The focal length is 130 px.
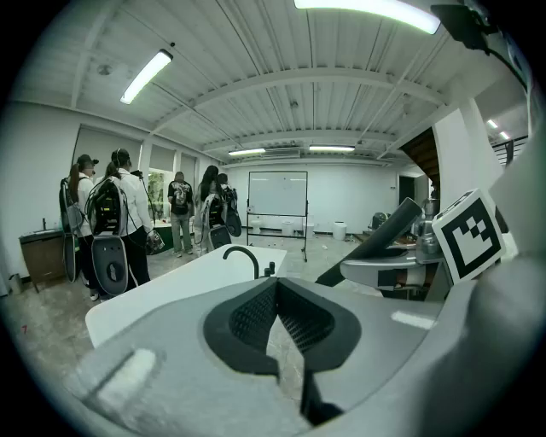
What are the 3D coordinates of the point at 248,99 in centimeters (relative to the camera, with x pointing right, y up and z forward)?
(-45.0, 200.2, 173.1)

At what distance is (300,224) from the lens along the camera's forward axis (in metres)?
4.271

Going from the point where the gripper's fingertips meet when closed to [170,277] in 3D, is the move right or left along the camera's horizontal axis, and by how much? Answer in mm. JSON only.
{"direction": "left", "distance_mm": 736}

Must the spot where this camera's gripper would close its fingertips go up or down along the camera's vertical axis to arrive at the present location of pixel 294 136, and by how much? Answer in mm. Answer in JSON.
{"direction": "up", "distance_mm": 1978}

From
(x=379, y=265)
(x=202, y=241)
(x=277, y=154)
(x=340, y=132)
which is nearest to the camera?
(x=379, y=265)

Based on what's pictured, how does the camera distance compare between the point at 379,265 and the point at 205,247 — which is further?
the point at 205,247

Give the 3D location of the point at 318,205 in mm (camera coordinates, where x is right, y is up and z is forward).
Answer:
(1469, 381, 4214)

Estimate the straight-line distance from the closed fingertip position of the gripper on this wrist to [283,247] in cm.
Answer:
296.0

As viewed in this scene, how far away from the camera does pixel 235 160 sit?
4.652m

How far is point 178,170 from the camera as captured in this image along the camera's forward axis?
3018 millimetres

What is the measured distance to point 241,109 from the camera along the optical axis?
6.598 ft

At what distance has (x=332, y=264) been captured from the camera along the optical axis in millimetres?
2157

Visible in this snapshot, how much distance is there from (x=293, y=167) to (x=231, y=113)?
2691mm

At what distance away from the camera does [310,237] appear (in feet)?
12.513

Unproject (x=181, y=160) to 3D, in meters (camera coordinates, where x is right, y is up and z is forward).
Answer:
(-2.789, 1.685, 3.167)

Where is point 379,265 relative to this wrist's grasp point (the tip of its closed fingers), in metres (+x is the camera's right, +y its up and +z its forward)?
(0.103, 0.001, 0.001)

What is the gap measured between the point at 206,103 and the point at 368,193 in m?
4.985

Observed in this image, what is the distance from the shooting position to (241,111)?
6.761ft

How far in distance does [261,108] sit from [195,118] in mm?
1400

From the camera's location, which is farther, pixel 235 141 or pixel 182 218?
pixel 235 141

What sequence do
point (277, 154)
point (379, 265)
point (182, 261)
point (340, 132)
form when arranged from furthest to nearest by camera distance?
point (277, 154) → point (340, 132) → point (182, 261) → point (379, 265)

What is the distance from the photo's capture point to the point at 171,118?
1.680 metres

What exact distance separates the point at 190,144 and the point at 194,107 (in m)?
1.812

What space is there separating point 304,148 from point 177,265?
4103 mm

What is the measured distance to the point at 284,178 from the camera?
8.029 feet

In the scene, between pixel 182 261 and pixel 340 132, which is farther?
pixel 340 132

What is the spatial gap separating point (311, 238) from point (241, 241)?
2.053m
